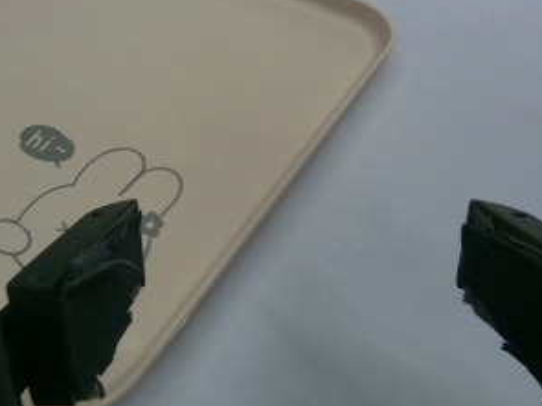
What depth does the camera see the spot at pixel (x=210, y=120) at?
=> about 0.207 meters
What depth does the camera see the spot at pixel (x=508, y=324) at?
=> about 0.083 meters
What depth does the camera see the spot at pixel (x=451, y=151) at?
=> about 0.205 meters
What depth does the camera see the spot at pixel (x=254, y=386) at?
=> about 0.146 meters
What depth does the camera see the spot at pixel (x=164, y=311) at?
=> about 0.157 meters
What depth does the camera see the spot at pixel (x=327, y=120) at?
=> about 0.210 meters
